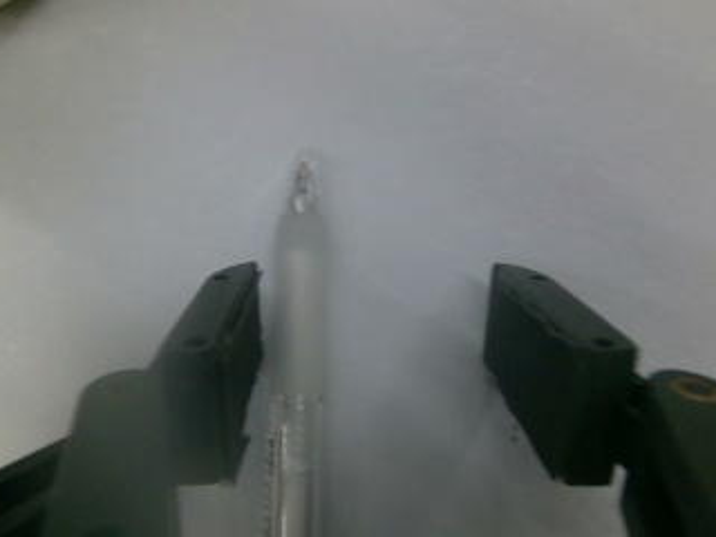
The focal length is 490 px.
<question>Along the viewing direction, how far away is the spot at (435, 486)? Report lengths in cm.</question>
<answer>10.5 centimetres</answer>
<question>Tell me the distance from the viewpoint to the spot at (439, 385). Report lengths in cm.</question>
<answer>10.9 centimetres</answer>
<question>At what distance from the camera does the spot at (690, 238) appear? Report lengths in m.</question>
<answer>0.117 metres</answer>
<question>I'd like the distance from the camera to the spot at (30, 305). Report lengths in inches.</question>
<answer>4.3 inches</answer>
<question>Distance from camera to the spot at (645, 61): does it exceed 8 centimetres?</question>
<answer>yes</answer>
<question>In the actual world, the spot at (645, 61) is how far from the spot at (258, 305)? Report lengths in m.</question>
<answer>0.114 metres</answer>
